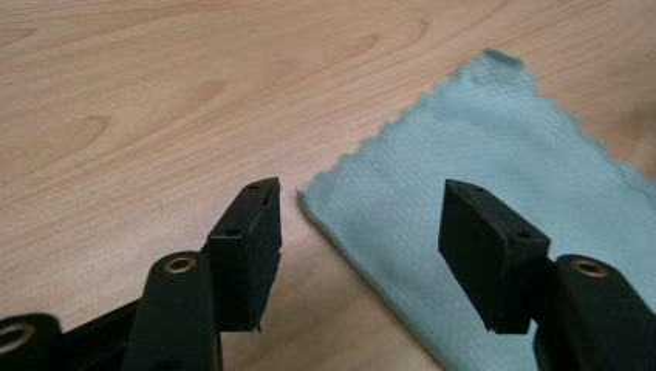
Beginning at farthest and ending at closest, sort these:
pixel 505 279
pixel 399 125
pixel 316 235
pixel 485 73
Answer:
pixel 485 73, pixel 399 125, pixel 316 235, pixel 505 279

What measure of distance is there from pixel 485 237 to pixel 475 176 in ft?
0.256

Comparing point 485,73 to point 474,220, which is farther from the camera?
point 485,73

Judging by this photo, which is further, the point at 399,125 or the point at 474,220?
the point at 399,125

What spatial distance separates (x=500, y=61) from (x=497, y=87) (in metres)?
0.019

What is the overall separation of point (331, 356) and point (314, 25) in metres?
0.156

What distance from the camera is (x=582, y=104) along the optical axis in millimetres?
171

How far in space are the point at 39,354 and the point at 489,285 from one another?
81mm

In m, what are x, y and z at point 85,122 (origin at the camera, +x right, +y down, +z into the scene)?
(-0.100, -0.026, 0.137)

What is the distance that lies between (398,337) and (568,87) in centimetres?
15.9

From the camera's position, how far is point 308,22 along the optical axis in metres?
0.177

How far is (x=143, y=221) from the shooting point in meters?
0.122

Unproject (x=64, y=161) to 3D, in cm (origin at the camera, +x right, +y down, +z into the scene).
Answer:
(-10.2, -0.9, 12.9)

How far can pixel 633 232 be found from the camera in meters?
0.140

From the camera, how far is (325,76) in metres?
0.162

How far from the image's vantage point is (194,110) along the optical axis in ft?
0.476

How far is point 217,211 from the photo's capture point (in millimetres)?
126

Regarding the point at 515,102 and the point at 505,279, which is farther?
the point at 515,102

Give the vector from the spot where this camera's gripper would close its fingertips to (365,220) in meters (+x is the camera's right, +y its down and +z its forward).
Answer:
(0.005, 0.006, 0.017)

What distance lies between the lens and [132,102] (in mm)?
144

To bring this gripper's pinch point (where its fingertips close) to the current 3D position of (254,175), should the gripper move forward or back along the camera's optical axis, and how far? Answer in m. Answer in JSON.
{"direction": "forward", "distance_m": 0.021}

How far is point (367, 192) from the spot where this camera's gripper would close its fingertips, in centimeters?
2.4

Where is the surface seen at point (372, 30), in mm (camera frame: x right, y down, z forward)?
(23, -83, 179)

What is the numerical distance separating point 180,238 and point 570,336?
11.4 cm

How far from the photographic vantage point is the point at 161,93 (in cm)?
14.7

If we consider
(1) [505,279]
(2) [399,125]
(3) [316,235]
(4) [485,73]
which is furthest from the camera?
(4) [485,73]

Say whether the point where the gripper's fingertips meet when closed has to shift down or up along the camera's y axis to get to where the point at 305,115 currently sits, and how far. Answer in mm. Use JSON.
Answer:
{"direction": "up", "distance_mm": 39}
